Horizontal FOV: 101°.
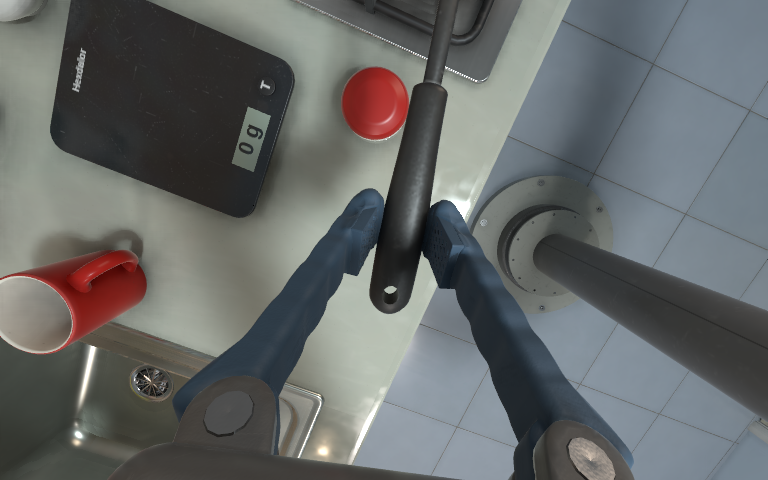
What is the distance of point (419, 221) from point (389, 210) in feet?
0.055

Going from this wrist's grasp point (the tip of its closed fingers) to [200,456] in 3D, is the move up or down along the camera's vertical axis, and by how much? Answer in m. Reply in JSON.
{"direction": "down", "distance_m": 0.045}

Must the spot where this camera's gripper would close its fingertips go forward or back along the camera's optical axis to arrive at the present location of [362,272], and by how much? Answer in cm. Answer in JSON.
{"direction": "forward", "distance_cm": 20.1}

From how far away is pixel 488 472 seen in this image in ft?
4.874

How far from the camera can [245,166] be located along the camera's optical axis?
1.090 feet

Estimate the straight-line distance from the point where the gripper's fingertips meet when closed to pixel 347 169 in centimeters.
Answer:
19.4

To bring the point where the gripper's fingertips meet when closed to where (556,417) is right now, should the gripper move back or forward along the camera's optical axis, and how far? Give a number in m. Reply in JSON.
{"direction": "back", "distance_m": 0.098}

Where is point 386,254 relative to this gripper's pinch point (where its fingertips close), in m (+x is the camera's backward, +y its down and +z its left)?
(0.006, 0.018, 0.009)

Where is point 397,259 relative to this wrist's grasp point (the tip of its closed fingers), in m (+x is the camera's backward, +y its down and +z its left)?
(0.006, 0.021, 0.003)

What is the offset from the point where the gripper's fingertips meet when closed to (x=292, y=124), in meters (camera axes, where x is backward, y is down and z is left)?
(-0.164, -0.114, 0.109)

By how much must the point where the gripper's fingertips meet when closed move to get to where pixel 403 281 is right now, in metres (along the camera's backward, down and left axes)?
(0.003, 0.033, 0.000)

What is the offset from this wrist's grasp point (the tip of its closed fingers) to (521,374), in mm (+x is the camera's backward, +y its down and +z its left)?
(85, 49, -29)

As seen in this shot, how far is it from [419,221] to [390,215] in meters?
0.016

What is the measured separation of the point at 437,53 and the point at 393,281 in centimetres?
11.5

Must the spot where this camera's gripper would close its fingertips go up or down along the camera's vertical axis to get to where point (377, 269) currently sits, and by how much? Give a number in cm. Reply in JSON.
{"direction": "down", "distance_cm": 2.7}

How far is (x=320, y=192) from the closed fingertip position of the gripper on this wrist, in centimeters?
20.3

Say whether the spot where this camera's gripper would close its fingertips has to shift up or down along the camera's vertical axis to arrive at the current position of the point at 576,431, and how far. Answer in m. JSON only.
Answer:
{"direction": "down", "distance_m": 0.054}

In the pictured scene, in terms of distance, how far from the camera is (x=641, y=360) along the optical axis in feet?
4.442

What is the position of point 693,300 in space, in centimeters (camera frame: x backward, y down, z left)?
(-56.7, 10.8, -55.5)

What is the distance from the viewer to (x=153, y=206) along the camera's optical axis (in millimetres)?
360
